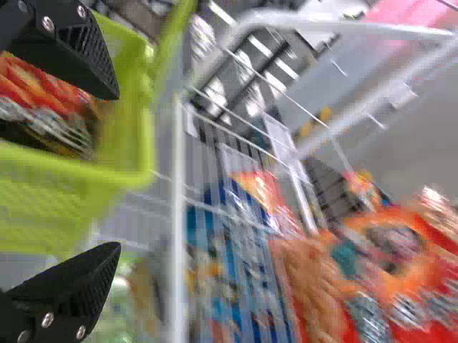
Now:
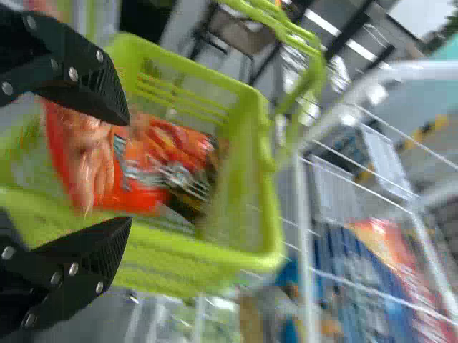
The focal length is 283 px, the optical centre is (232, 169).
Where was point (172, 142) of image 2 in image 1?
[41, 86]
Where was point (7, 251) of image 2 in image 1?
on the gripper
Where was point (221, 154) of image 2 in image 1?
[102, 106]
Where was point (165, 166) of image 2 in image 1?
[29, 110]
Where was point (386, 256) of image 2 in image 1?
[264, 200]
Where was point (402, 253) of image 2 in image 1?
[278, 197]
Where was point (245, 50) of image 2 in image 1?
[149, 32]
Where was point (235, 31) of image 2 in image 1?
[138, 11]
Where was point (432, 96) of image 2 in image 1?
[320, 90]
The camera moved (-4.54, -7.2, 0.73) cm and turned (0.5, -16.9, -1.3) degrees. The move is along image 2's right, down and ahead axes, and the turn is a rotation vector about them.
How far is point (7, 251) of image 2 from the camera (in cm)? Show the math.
In image 1: it moves with the camera, so can't triangulate
Depth ≈ 9.2 cm
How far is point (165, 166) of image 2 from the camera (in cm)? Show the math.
In image 1: (29, 110)
Lens distortion: small
Corrected for the turn = (29, 110) rotated by (-0.5, 16.9, 1.3) degrees = (137, 118)
Shift in y = 118 - 166 = -48 px
Pixels from centre = 118 - 169 = -51 px
Depth = (focal length · move down - pixels from centre · move ahead) / shift = (283 · (-7.2) - (-51) · 0.73) / (-48) = (-2037.6 - (-37.23)) / (-48) = -2000.37 / (-48) = 41.7 cm
